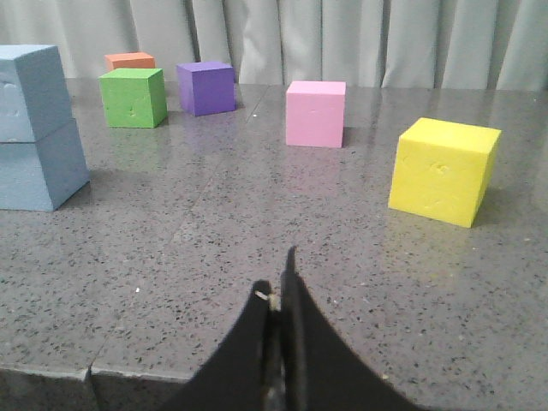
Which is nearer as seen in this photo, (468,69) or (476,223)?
(476,223)

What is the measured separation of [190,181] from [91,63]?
532 mm

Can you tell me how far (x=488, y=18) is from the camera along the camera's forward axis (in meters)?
0.66

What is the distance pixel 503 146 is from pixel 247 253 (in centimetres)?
33.8

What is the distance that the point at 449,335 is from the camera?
0.712 ft

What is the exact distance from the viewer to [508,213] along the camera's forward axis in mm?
330

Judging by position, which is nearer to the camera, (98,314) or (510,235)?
(98,314)

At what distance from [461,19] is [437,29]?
35mm

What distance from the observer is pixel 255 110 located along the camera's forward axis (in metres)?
0.60

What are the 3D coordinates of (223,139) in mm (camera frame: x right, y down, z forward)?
(-56, -66, 491)

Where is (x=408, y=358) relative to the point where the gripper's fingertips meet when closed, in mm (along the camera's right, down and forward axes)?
(62, 46, 87)

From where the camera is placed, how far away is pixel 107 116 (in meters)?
0.52

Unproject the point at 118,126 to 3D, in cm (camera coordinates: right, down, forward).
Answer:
(-19.0, -8.6, 52.8)

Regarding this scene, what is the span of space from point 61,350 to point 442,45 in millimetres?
706

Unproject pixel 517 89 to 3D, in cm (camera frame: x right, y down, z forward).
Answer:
(41.1, -17.7, 71.1)

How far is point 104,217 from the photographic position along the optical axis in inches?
12.89

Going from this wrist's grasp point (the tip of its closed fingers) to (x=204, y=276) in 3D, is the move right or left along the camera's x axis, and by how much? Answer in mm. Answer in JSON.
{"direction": "left", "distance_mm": 45}

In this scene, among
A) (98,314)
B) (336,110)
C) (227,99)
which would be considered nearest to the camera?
(98,314)

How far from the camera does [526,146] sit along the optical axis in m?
0.47

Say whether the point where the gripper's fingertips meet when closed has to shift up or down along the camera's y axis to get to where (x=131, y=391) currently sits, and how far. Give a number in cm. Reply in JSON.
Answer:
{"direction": "down", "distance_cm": 6.0}

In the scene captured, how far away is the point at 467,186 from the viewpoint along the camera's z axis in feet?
0.98

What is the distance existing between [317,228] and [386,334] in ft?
0.35

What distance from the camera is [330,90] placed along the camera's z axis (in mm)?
453

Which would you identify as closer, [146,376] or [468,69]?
[146,376]

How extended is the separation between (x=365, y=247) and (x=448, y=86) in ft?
1.77

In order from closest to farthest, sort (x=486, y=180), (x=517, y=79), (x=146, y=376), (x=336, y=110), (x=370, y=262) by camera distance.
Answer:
(x=146, y=376) < (x=370, y=262) < (x=486, y=180) < (x=336, y=110) < (x=517, y=79)

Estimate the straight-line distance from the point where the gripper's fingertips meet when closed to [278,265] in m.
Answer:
0.15
